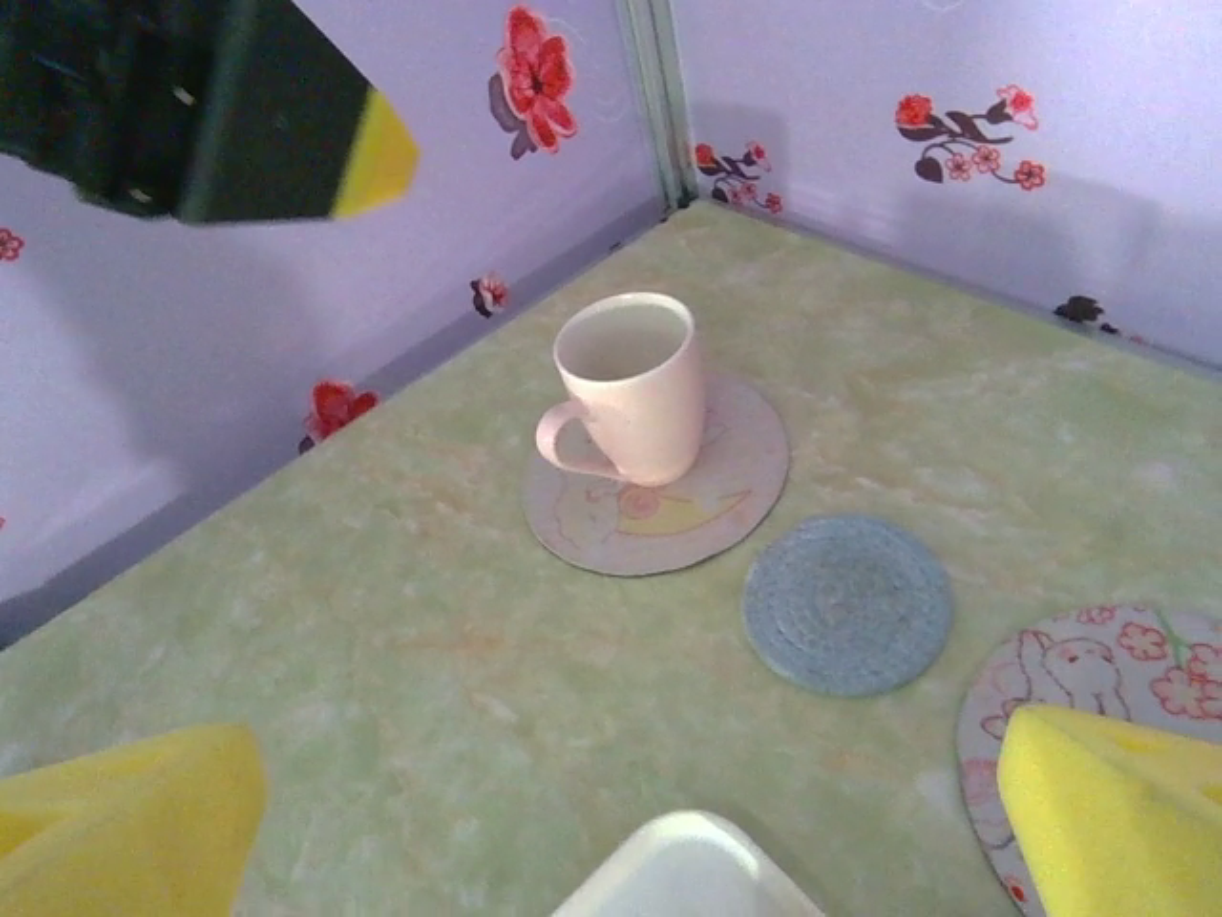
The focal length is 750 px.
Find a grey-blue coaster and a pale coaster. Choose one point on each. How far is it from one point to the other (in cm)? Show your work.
Grey-blue coaster: at (846, 600), depth: about 38.8 cm
Pale coaster: at (608, 526), depth: about 46.4 cm
Gap in the image plane: about 13.0 cm
Depth gap = 46.4 - 38.8 = 7.6 cm
Total distance = sqrt(gap in the image plane^2 + depth gap^2) = sqrt(13.0^2 + 7.6^2) = 15.1 cm
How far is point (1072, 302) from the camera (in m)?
0.514
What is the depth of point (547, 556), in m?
0.461
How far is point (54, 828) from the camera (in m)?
0.066
